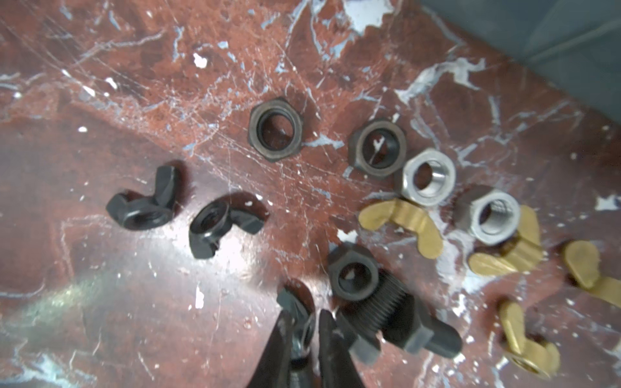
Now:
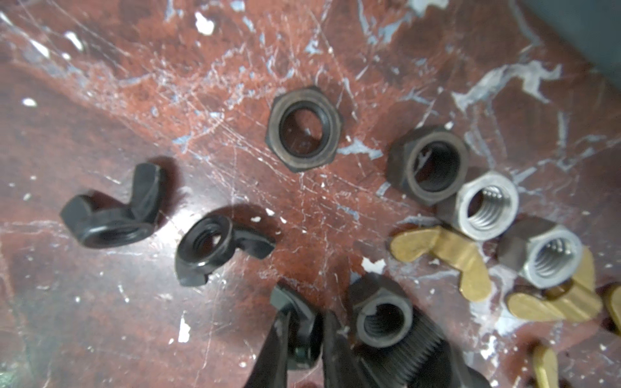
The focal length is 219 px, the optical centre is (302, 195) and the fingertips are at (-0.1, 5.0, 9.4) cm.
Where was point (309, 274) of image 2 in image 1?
[294, 246]
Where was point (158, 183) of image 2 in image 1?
[173, 179]
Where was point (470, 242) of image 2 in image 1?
[420, 208]
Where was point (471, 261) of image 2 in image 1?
[423, 224]
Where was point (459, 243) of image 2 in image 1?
[411, 210]
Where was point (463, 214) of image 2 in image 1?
[410, 185]
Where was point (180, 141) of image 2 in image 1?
[188, 147]
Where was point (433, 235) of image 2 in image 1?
[390, 205]
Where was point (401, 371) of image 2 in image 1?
[373, 320]
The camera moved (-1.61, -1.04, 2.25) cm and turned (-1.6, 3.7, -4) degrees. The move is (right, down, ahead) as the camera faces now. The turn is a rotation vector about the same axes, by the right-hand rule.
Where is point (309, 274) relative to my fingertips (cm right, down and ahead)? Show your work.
Match in image 1: (294, 246)
Lens distortion: small
With the camera's turn undone = (294, 246) rotated by (1.6, -3.7, 4) degrees = (277, 239)
Shift in y = 239 - 274 = -35 px
Pixels from centre = 239 - 195 = 44 px
Depth = (focal length · move down - pixels from centre · move ahead) / shift = (219 · (-1.04) - 44 · 2.25) / (-35) = (-227.76 - 99) / (-35) = -326.76 / (-35) = 9.3 cm
Right of the camera ≈ 0.3 cm
Down from the camera ≈ 3.1 cm
Offset = (right, down, depth) - fingertips = (0.3, 3.1, 9.3) - (-0.1, 5.0, 9.4) = (0.4, -1.9, -0.1) cm
Between the fingers? maybe
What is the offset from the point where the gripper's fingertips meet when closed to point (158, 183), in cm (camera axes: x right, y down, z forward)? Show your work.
Match in image 1: (173, 179)
Lens distortion: small
With the camera's turn undone = (173, 179) rotated by (1.6, -3.7, 4) degrees = (154, 162)
Shift in y = 162 - 183 = -21 px
Pixels from centre = 162 - 195 = -33 px
Depth = (focal length · move down - pixels from centre · move ahead) / shift = (219 · (-1.04) - (-33) · 2.25) / (-21) = (-227.76 - (-74.25)) / (-21) = -153.51 / (-21) = 7.3 cm
Right of the camera = (x - centre x) · depth / focal length = (158 - 302) · 7.3 / 219 = -4.8 cm
Down from the camera = (y - centre y) · depth / focal length = (183 - 195) · 7.3 / 219 = -0.4 cm
Offset = (right, down, depth) - fingertips = (-4.8, -0.4, 7.3) - (-0.1, 5.0, 9.4) = (-4.7, -5.4, -2.1) cm
Between the fingers? no
